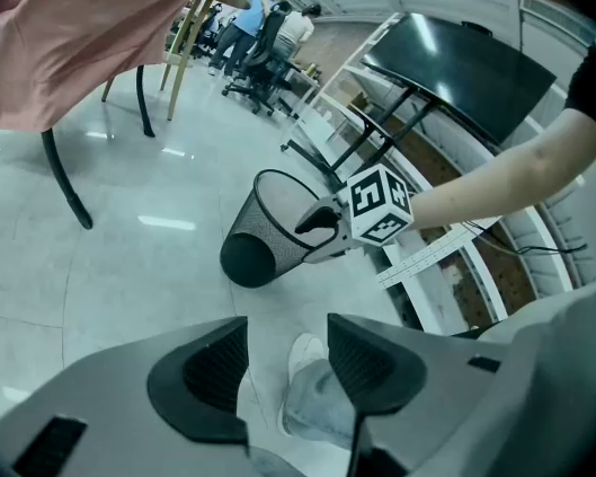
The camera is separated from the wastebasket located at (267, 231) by 308 millimetres.
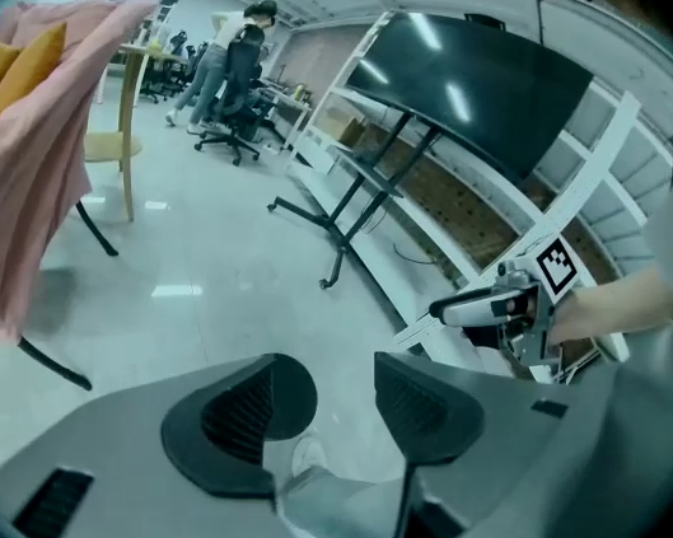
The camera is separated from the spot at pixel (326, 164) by 2317 millimetres.
